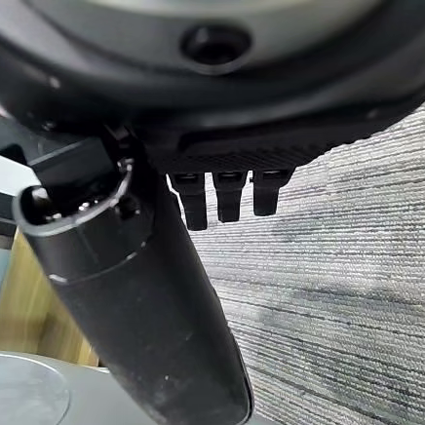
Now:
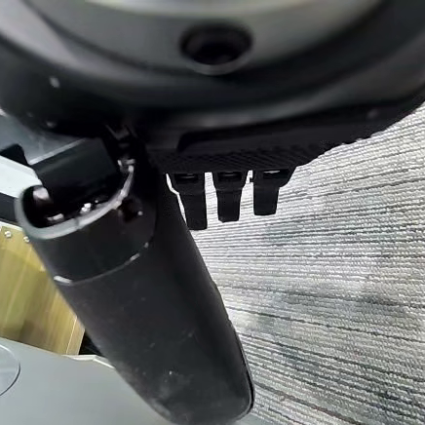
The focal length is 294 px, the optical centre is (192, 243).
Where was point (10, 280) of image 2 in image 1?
[30, 276]
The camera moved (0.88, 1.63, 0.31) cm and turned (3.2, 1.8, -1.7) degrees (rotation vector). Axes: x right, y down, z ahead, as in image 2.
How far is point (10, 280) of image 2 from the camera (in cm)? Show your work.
Same point in image 1: (30, 276)
Lens distortion: small
Corrected for the turn = (30, 276) rotated by (-3.2, -1.8, 1.7) degrees = (15, 288)
Parallax in y = 288 - 280 = 8 px, too small to triangulate
Estimated depth: about 52.1 cm
